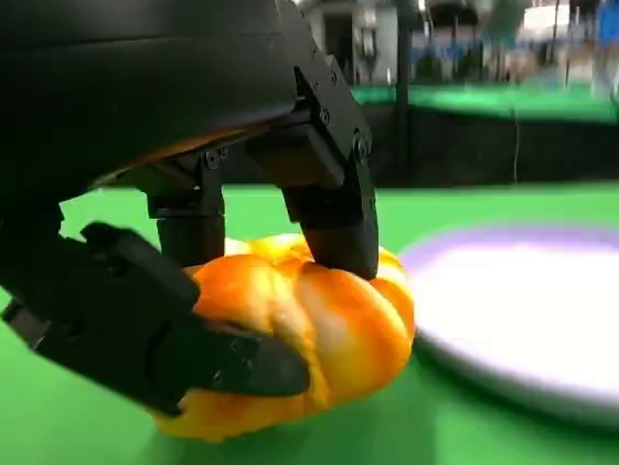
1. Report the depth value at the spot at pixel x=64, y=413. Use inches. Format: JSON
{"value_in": 8}
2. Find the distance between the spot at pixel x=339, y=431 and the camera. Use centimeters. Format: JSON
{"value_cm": 17}
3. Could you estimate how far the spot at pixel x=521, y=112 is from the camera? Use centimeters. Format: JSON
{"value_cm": 89}
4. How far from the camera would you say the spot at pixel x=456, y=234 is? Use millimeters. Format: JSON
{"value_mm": 317}
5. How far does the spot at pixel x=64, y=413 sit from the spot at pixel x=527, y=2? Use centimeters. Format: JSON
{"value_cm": 171}
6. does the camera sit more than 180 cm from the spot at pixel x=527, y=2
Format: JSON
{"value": false}
